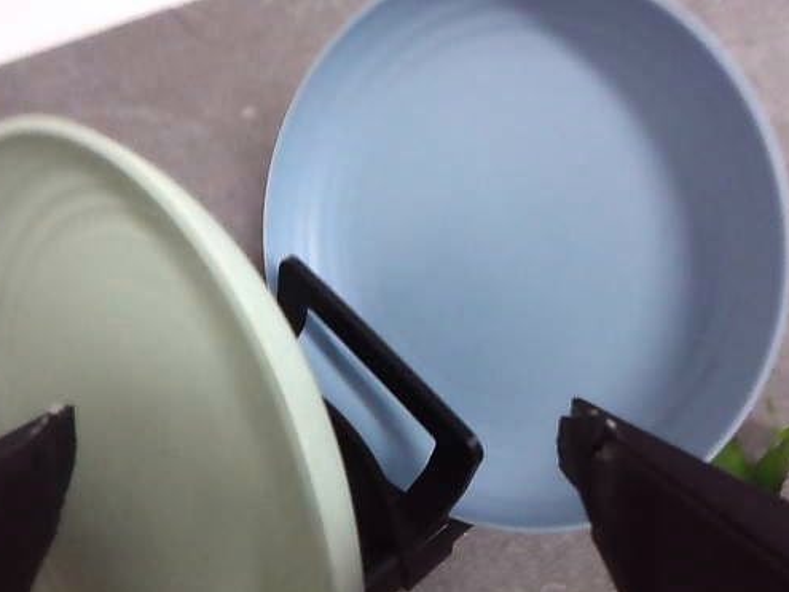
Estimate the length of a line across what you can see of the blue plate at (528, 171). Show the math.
Real size ~ 19.7 cm
Opposite edges: (370, 5), (718, 448)
Apparent size = sqrt((718 - 370)**2 + (448 - 5)**2) = 563 px
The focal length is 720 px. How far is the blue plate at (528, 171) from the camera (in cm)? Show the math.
Depth = focal length * real size / apparent size = 720 * 19.7 / 563 = 25.2 cm
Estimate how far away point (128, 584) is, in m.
0.085
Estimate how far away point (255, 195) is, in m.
0.425
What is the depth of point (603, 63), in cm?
24.5
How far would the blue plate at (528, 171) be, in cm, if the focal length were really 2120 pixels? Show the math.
Depth = focal length * real size / apparent size = 2120 * 19.7 / 563 = 74.2 cm
